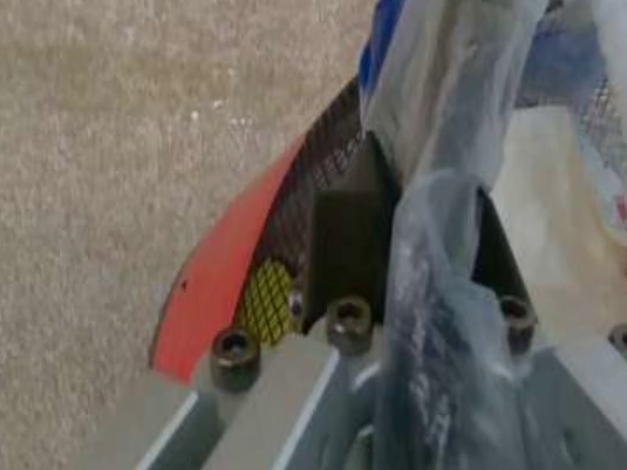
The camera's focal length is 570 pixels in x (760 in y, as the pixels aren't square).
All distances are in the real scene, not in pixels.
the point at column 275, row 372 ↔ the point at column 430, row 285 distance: 2.9 cm
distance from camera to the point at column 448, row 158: 10.6 cm
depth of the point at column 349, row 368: 9.4 cm
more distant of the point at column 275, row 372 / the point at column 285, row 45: the point at column 285, row 45
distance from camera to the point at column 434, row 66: 11.5 cm
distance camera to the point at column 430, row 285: 9.7 cm
